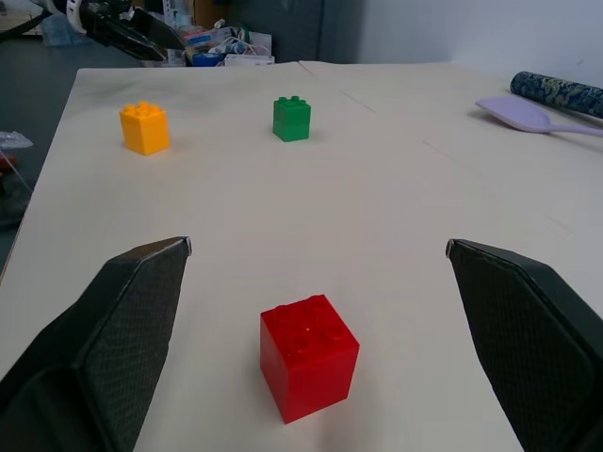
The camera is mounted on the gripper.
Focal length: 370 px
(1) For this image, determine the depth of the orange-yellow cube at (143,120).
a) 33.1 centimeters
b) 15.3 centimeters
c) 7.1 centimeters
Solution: a)
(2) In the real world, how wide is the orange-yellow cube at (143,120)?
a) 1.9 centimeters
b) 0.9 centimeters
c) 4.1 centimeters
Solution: c)
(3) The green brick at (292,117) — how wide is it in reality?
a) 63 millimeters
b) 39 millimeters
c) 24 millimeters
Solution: b)
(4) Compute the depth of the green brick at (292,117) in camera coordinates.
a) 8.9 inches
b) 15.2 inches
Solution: b)
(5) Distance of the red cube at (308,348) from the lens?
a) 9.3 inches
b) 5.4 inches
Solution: b)
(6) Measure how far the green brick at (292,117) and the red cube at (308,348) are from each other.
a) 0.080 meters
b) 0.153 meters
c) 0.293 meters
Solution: c)
